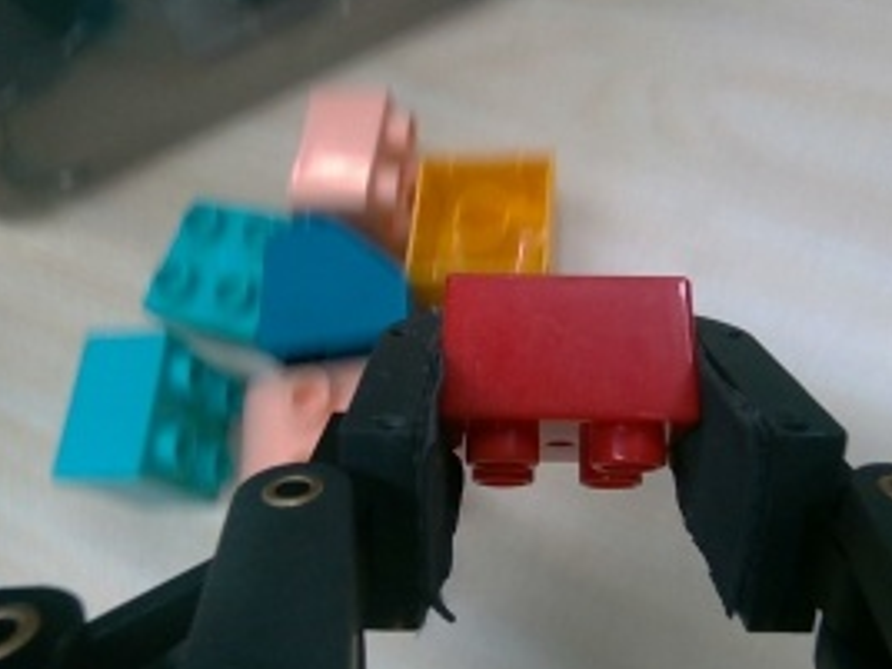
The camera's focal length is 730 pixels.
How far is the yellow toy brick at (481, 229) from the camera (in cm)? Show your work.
True size ≈ 3.1 cm
Edges: (414, 229), (550, 229)
Apparent size = 550 − 414 = 136 px
Distance from the camera = focal length × true size ÷ apparent size = 730 × 3.1 ÷ 136 = 16.6 cm
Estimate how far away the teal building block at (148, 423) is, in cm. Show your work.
True size ≈ 3.0 cm
Edges: (143, 478), (158, 332)
Apparent size = √((158 − 143)² + (478 − 332)²) = 147 px
Distance from the camera = focal length × true size ÷ apparent size = 730 × 3.0 ÷ 147 = 14.9 cm
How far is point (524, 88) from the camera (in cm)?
20.5
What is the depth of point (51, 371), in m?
0.188
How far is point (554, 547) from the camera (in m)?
0.153
